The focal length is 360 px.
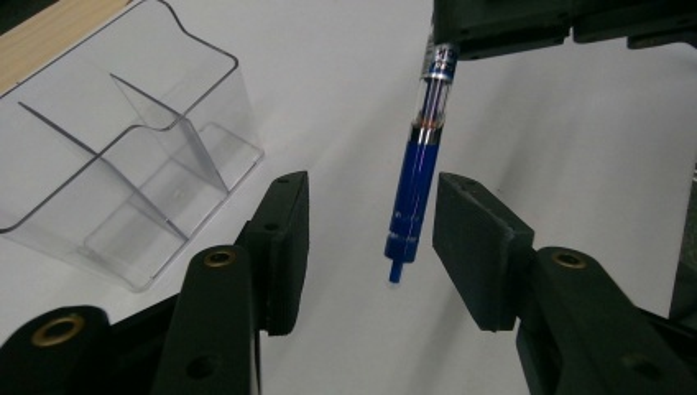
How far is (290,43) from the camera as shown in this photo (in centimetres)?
32.4

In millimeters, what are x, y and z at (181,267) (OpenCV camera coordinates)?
(-107, 45, 229)

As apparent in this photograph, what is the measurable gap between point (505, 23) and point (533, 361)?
0.097 m

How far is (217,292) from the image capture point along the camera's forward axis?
63 mm

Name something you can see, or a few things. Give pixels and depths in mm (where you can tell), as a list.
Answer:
- pen [416, 180]: 127 mm
- clear organizer [124, 165]

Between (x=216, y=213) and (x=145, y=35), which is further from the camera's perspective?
(x=216, y=213)

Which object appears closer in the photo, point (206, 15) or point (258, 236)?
point (258, 236)

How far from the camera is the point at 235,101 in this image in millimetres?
206

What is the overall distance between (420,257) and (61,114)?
0.714 feet

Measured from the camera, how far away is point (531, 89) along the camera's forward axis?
30.8 cm

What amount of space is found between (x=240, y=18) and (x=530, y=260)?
1.145 ft

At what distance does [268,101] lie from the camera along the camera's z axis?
0.293 metres

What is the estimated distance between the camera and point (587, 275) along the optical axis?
0.222 feet

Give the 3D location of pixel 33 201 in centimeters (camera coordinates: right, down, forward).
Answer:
(-15.8, 0.2, 17.8)

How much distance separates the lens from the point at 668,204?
25.9 cm

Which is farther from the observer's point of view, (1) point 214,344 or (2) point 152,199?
(2) point 152,199

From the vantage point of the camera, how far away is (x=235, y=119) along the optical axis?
216mm

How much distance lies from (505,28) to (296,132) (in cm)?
19.0
